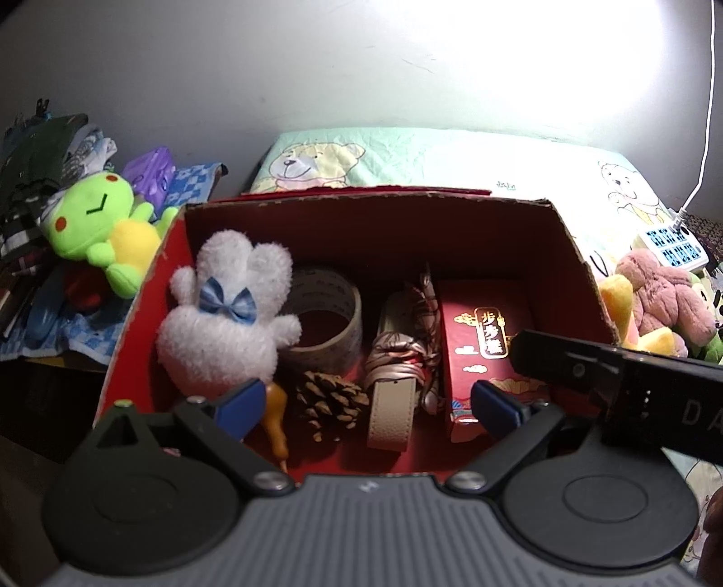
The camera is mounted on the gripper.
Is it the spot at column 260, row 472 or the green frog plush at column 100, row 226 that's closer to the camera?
The spot at column 260, row 472
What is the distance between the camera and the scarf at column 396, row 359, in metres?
About 0.257 m
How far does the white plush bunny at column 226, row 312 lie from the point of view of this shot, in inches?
About 7.9 in
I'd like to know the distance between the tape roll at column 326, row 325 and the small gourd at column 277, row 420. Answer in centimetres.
About 10.6 cm
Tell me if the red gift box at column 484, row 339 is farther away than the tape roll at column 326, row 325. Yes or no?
No
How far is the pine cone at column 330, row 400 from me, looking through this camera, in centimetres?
About 23.2 cm
